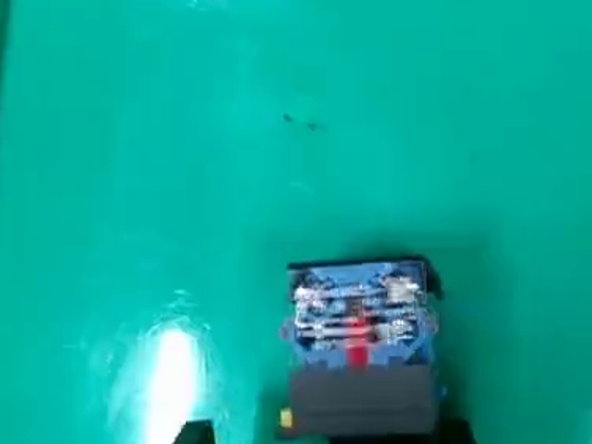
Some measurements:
Give me the depth of the point at (422, 282). [inches] Round it. Just the number.

5

Taking 9 inches as the threshold, is the point at (523, 252) beyond it from the camera? Answer yes or no.

no

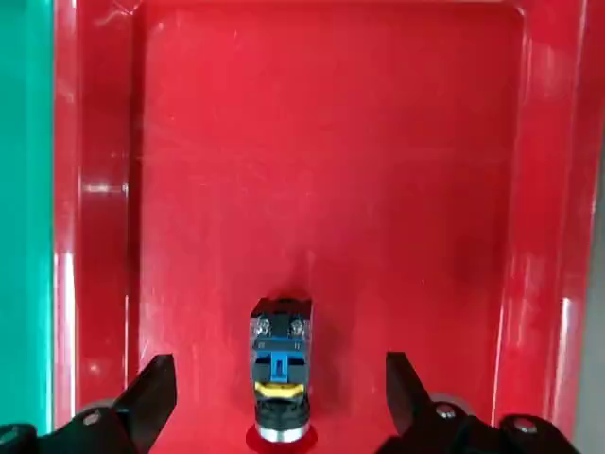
Give me the depth of the point at (440, 58). [inches] Round it. Just the number.

8

Taking 10 inches as the threshold, is the point at (171, 341) beyond it from the camera? Answer yes or no.

no

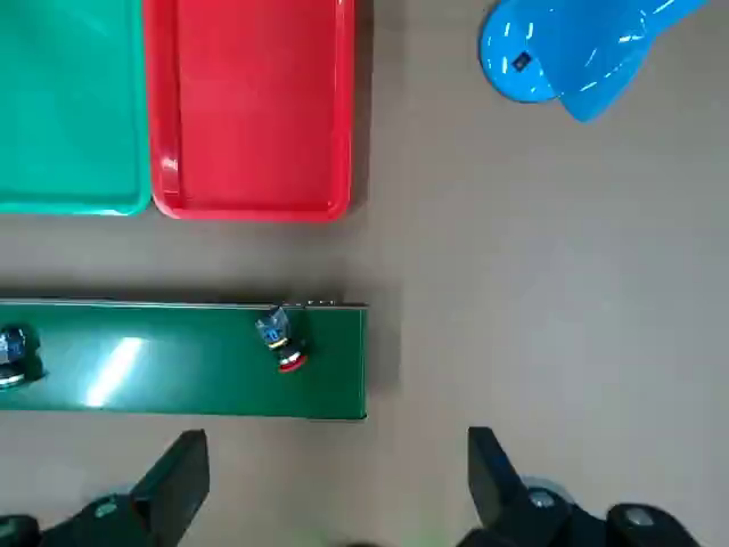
Give me the depth of the point at (630, 364). [inches] Round it. Just the number.

25

Taking 13 inches as the threshold, is the point at (658, 148) beyond it from the camera? Answer yes or no.

yes

